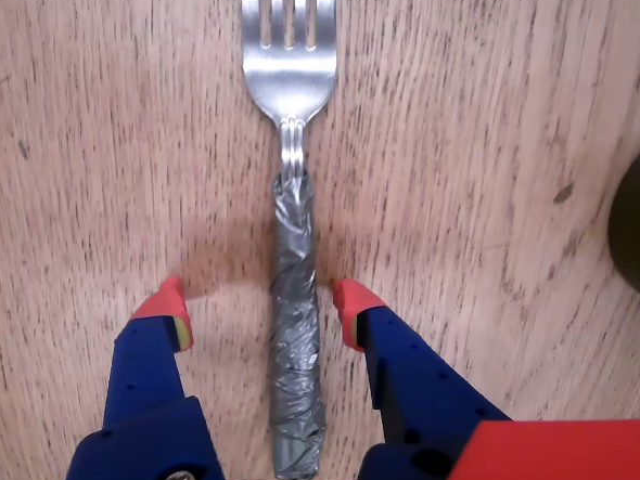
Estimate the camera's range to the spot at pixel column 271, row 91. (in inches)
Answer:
7.0 in
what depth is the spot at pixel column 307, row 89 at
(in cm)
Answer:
17.7 cm
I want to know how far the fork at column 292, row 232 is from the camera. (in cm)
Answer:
18.5 cm
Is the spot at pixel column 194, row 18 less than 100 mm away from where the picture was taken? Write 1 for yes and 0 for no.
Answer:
0
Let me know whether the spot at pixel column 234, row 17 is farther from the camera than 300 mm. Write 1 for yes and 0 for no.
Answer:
0
